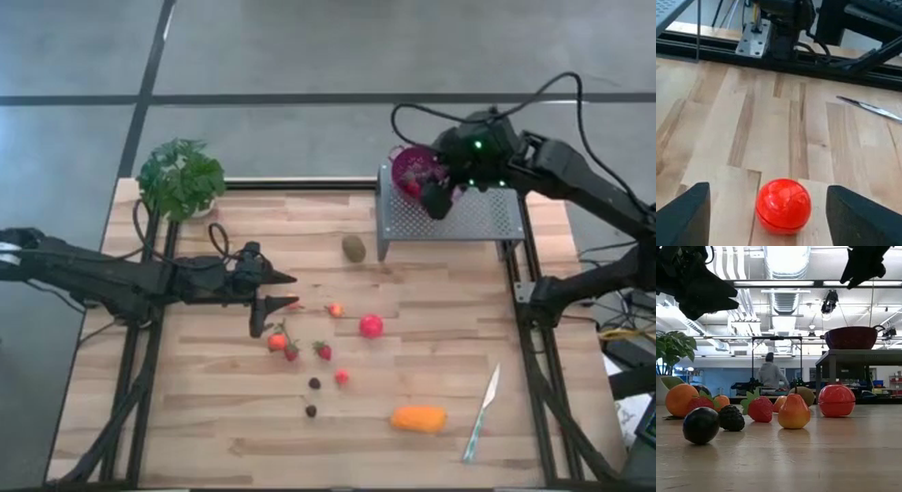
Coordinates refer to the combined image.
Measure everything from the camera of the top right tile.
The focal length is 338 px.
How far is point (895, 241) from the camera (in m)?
0.069
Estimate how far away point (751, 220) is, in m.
0.343
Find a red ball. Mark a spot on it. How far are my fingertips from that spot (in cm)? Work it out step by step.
Where the fingertips would meet: at (770, 197), depth ≈ 11.0 cm
Red ball: at (783, 205), depth ≈ 31.4 cm
Forward = object depth − fingertip depth = 31.4 − 11.0 = 20.4 cm
Right of the fingertips ≈ 3.1 cm
Down from the fingertips ≈ 4.2 cm
Straight-line distance = √(forward² + right² + down²) = √(20.4² + 3.1² + 4.2²) = 21.1 cm
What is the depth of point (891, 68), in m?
0.644
